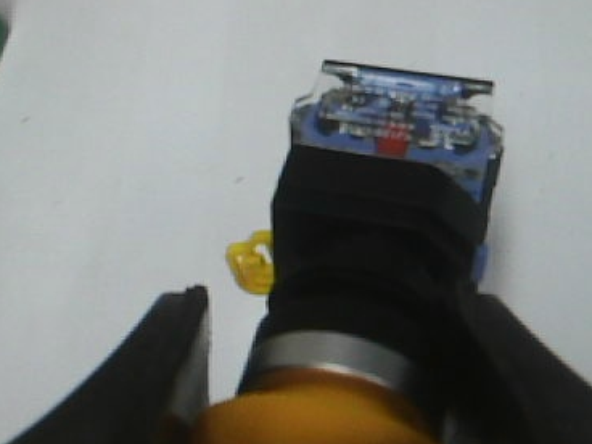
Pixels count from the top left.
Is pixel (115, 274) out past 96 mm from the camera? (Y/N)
Y
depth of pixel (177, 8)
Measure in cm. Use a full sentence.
From the viewpoint of this photo, pixel (177, 8) is 26.4 cm away.
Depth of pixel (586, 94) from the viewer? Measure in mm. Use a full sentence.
The depth of pixel (586, 94) is 212 mm.
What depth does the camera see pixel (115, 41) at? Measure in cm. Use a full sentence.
The camera is separated from pixel (115, 41) by 26.7 cm.
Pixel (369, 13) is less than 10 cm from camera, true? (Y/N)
N
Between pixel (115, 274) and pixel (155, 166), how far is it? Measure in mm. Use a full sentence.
The 3D distance between pixel (155, 166) and pixel (115, 274) comes to 35 mm.
